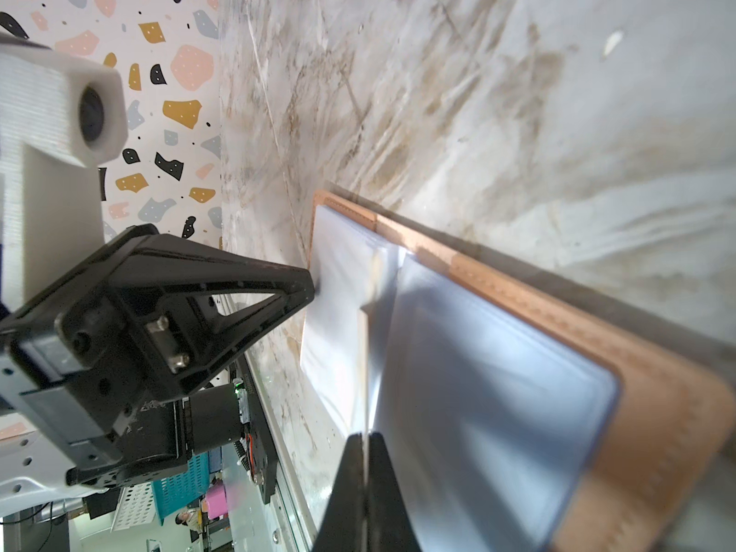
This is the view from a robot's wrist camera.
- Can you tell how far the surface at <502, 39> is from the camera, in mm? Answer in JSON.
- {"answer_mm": 78}
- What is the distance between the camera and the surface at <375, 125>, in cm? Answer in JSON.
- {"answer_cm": 12.6}
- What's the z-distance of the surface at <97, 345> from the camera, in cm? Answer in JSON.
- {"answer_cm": 10.7}
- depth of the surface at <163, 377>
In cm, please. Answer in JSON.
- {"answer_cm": 13.8}
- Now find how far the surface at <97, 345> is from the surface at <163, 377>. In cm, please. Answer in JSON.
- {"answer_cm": 3.7}
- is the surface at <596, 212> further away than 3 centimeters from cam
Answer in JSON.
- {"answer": true}
